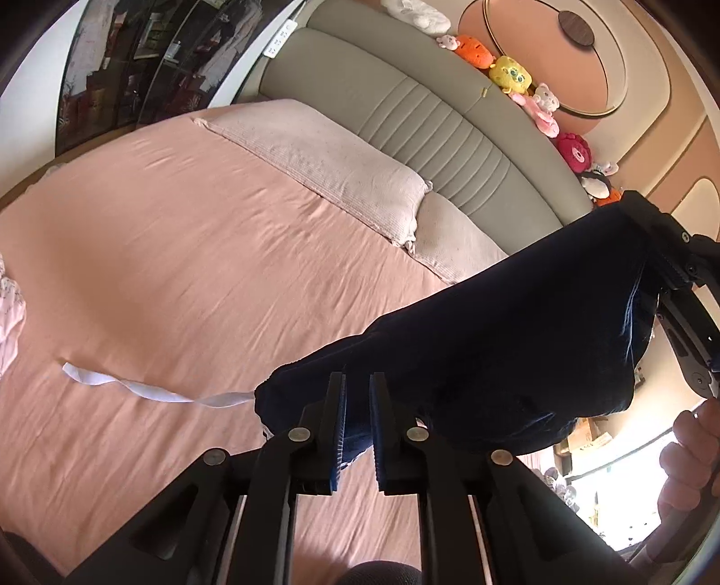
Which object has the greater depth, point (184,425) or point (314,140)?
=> Point (314,140) is deeper.
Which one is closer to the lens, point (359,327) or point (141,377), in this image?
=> Point (141,377).
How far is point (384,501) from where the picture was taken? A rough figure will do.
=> The depth is 315mm.
